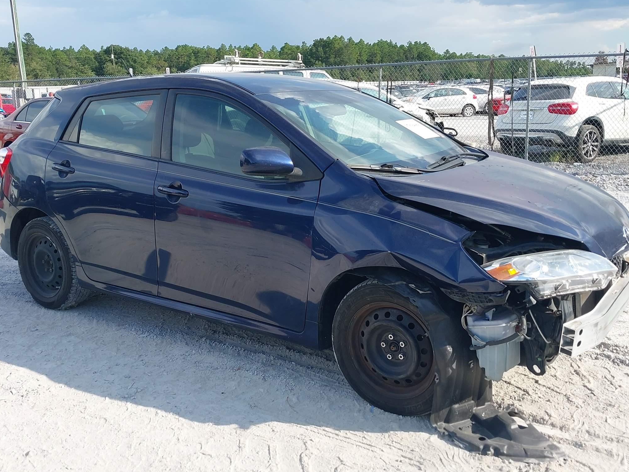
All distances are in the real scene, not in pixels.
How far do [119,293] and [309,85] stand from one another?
2.12 meters

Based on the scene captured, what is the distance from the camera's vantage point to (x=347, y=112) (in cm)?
429

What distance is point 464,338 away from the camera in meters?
3.27

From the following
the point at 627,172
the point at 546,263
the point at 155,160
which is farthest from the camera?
the point at 627,172

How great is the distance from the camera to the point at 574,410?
3528mm

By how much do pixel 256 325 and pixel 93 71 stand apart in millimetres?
65530

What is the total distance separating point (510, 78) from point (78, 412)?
1351cm

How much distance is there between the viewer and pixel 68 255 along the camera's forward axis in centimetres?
500

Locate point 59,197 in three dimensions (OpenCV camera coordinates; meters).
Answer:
(-2.01, -0.31, 4.88)

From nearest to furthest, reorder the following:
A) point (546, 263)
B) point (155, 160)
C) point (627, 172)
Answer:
1. point (546, 263)
2. point (155, 160)
3. point (627, 172)

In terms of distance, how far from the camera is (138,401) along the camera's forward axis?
378 cm

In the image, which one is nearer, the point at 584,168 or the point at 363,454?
the point at 363,454

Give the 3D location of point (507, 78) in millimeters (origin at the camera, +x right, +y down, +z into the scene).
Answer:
(4736, -3879, 15068)

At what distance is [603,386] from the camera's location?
3.78 m

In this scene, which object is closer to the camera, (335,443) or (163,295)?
(335,443)

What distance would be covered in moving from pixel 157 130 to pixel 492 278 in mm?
2581

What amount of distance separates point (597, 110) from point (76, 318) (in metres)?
10.9

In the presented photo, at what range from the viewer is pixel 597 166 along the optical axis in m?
11.7

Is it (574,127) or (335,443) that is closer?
(335,443)

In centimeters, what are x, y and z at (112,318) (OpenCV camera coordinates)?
(-167, 68, 513)

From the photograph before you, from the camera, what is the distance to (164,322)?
5.04 metres

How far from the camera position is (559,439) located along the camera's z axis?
3.27 meters

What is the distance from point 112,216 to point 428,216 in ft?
7.91
